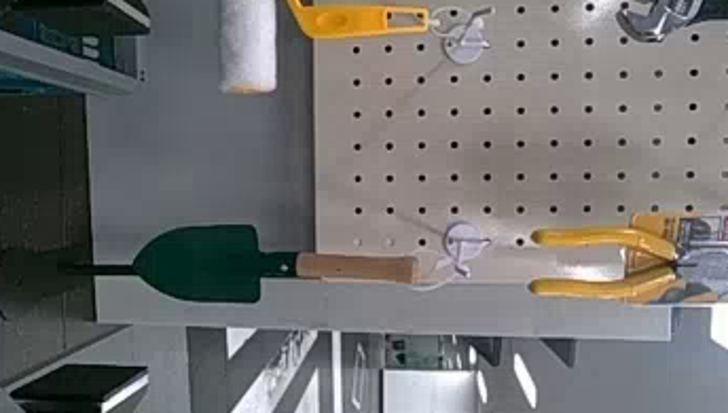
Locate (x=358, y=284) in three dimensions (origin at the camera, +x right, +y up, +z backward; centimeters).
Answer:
(-0.5, -7.8, -45.9)

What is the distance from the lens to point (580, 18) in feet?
1.27

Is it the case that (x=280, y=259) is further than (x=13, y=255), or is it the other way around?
(x=13, y=255)

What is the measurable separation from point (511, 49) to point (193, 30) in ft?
1.03

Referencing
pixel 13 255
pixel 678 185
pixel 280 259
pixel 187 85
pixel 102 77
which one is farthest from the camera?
pixel 187 85

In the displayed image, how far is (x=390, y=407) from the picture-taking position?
88.30 inches

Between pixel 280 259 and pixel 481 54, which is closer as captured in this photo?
pixel 280 259

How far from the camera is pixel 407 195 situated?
16.29 inches

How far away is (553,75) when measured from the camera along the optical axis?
39.3cm

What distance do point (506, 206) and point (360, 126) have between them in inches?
5.87

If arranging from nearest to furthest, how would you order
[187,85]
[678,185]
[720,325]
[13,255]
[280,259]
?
[280,259], [678,185], [13,255], [187,85], [720,325]

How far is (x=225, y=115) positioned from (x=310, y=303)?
8.32 inches

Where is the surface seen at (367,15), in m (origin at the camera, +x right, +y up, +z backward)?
(0.002, 0.137, -0.327)

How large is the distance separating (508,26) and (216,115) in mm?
295

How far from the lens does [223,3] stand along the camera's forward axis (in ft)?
1.09

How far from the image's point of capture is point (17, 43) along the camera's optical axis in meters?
0.23

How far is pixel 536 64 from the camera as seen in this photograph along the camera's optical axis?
1.291 ft

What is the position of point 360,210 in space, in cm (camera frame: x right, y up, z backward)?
(-0.3, -0.4, -42.3)

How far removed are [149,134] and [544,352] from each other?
1609 mm

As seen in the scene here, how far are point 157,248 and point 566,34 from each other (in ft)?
1.24

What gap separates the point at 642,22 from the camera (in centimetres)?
30.0

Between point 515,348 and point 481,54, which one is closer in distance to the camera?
point 481,54

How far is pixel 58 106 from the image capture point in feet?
1.50
